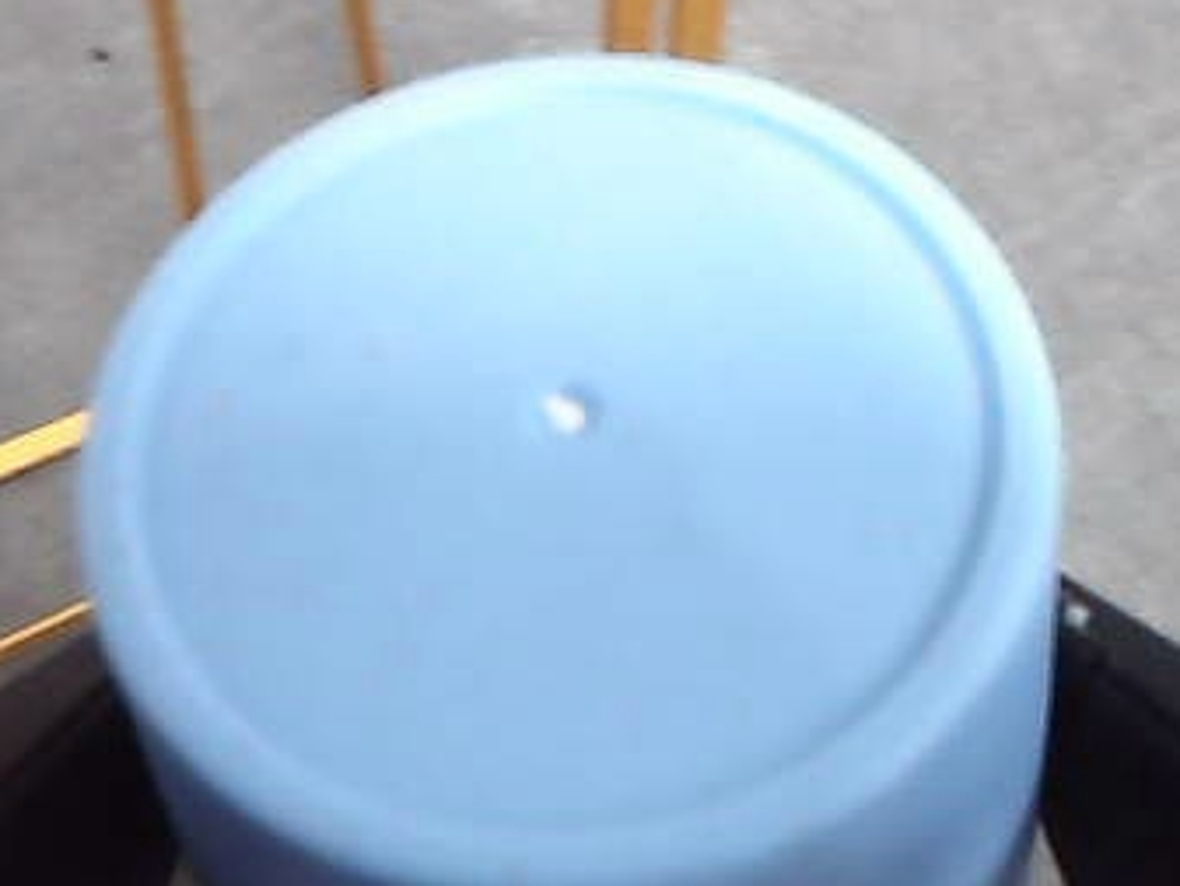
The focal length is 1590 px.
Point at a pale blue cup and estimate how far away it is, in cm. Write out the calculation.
Pixel: (572, 488)
Edges: (96, 600), (1052, 600)
Span in pixels = 1052 − 96 = 956 px
Real span ≈ 5.2 cm
Distance = focal length × real span / span in pixels = 1590 × 5.2 / 956 = 8.6 cm
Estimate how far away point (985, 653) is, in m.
0.08
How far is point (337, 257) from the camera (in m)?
0.10
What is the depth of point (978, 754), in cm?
8.5
